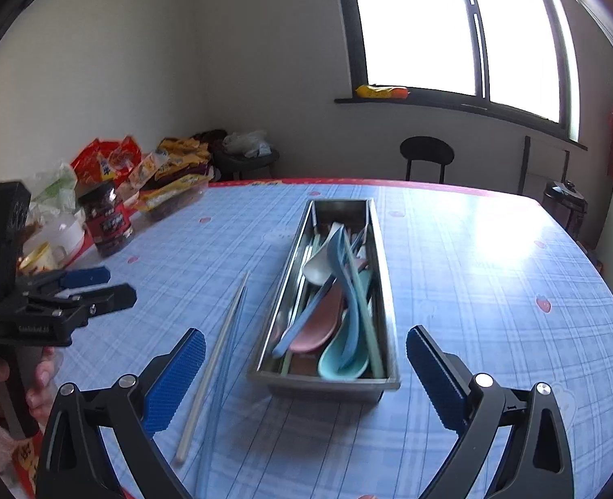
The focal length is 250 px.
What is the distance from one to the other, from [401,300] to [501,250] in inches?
7.86

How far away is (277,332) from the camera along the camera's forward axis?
183mm

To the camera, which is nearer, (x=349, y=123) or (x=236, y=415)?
(x=236, y=415)

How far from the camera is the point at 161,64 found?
0.84 metres

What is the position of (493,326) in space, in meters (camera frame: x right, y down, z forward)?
(0.184, 0.074, 0.186)

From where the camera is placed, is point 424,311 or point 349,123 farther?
point 349,123

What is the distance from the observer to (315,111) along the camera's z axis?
112.6 centimetres

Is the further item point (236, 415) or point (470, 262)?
point (470, 262)

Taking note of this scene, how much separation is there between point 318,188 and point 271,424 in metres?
0.46

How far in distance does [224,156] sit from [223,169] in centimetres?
5.7

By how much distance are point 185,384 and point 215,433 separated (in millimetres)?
103

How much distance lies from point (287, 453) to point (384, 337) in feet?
0.35

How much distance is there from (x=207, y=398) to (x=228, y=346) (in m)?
0.06

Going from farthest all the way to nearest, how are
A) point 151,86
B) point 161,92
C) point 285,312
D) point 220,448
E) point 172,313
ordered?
1. point 161,92
2. point 151,86
3. point 172,313
4. point 285,312
5. point 220,448

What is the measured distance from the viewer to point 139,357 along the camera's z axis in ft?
0.65

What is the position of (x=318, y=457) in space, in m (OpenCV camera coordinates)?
(0.008, 0.137, 0.123)

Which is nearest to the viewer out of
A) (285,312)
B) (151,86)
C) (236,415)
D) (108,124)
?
(236,415)

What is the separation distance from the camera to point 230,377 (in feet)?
0.60

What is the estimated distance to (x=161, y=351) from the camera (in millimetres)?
206

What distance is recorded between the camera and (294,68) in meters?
1.03

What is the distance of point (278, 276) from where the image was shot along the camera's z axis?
0.957 feet

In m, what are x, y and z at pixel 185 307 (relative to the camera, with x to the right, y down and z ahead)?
(-0.139, 0.067, 0.258)

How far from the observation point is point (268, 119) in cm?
120.2
